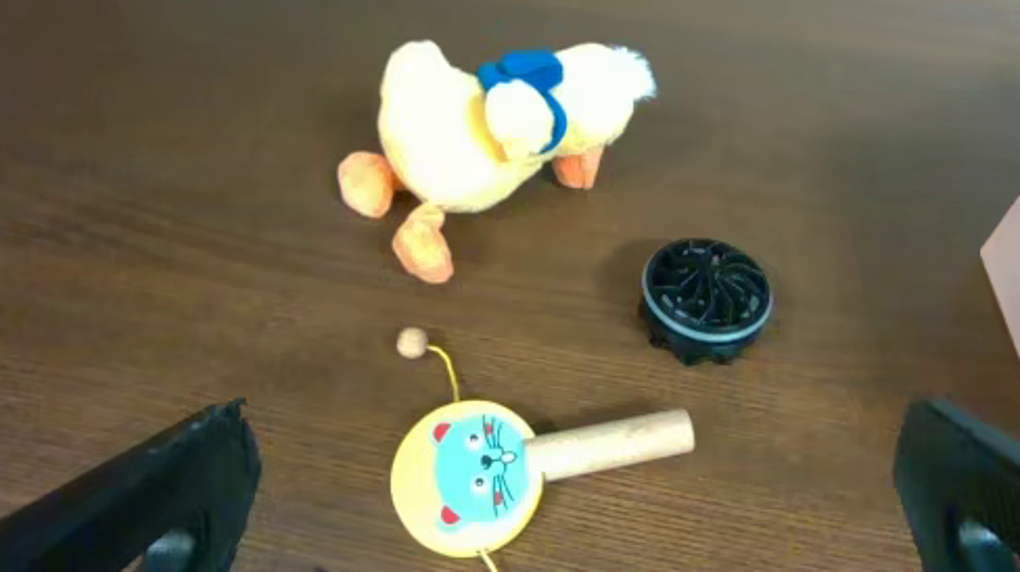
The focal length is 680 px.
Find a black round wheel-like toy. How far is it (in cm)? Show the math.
Pixel: (707, 303)
Edge pixels: (647, 268), (758, 335)
Size in pixels = √((758 - 647)² + (335 - 268)²) = 130 px
Real size ≈ 5.0 cm
Depth = focal length · real size / size in pixels = 680 · 5.0 / 130 = 26.2 cm
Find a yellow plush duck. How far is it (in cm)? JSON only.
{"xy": [475, 130], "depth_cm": 28.0}
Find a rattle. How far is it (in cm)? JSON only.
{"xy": [475, 464], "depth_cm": 22.1}
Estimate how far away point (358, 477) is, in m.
0.23
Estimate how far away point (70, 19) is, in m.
0.42
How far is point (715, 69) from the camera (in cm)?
43.3
